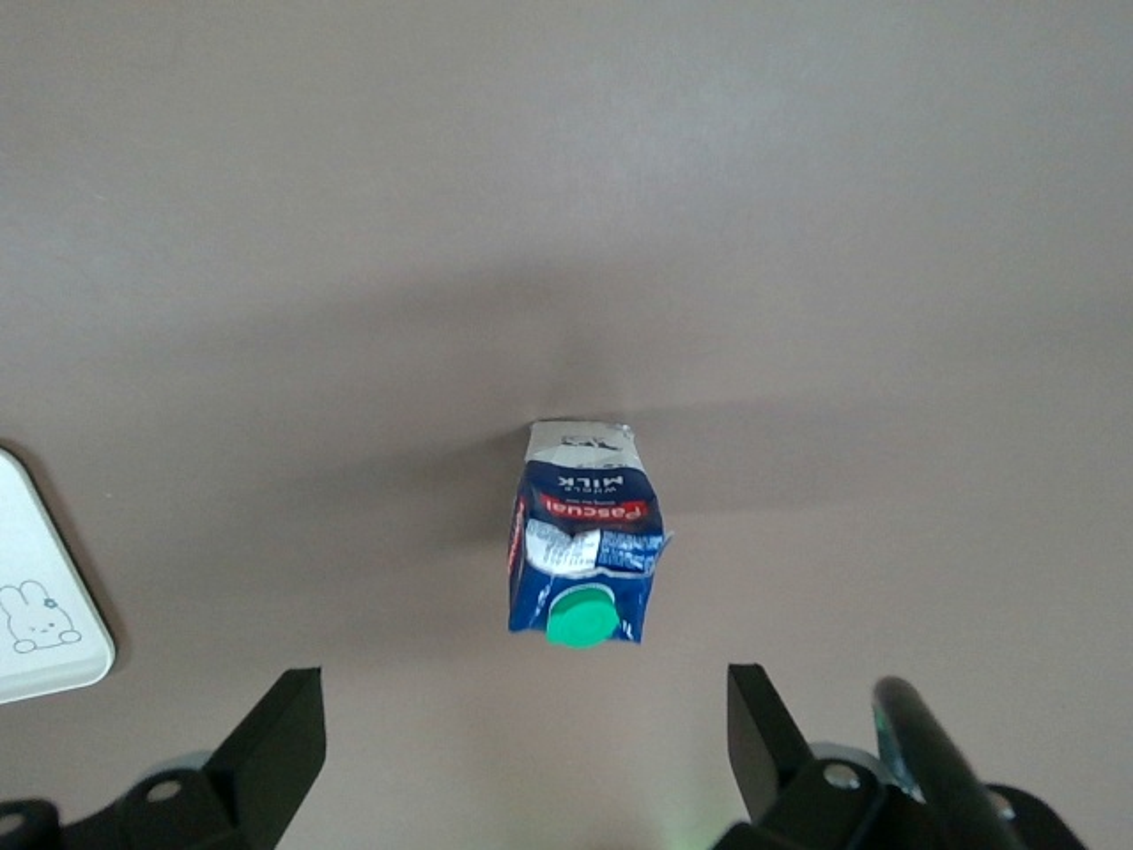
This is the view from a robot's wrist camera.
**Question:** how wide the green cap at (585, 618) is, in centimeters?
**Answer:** ~3.2 centimeters

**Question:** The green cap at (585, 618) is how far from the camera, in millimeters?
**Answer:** ~320 millimeters

